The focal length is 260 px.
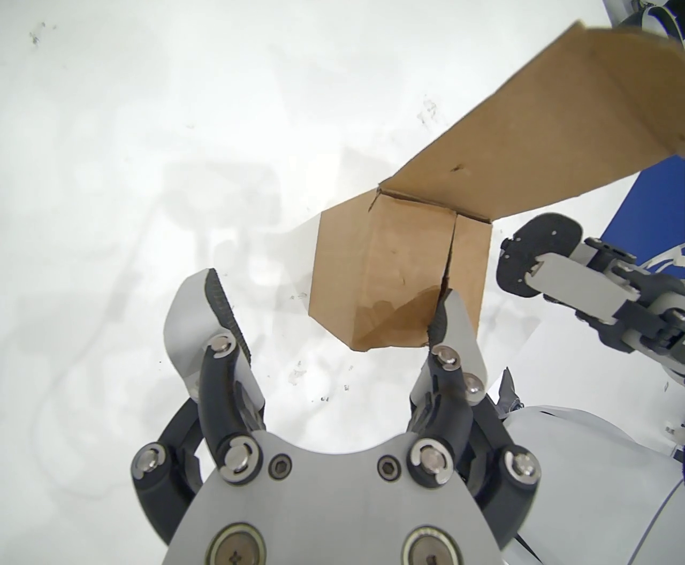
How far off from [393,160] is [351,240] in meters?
0.117

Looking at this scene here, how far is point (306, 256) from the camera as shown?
7.55 inches

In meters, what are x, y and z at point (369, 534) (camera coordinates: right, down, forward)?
(0.007, 0.049, 0.048)

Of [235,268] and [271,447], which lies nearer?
[271,447]

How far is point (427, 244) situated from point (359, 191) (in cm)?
9.4

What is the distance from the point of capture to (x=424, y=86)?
0.681 ft

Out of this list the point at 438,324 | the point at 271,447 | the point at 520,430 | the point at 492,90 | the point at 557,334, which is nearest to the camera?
the point at 271,447

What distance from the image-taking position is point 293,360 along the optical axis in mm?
199

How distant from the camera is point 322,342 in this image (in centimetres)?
20.6

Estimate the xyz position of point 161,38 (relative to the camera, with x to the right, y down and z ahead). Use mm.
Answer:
(-103, -151, 139)

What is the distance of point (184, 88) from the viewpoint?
0.486 ft

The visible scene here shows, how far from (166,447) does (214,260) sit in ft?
0.391

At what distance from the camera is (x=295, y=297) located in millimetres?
193

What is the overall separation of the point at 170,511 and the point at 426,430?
0.231 feet

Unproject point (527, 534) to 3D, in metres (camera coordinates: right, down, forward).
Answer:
(0.235, 0.297, 0.276)

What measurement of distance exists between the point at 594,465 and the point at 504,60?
1.501ft

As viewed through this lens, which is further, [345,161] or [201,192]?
[345,161]

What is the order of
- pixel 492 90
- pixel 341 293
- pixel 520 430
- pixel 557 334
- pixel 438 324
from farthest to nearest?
pixel 557 334 > pixel 520 430 > pixel 492 90 > pixel 341 293 > pixel 438 324

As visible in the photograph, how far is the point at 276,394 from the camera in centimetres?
19.8

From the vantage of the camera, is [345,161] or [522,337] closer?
[345,161]

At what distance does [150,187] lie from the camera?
0.150m

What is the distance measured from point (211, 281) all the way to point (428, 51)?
0.258m

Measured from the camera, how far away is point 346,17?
177 millimetres
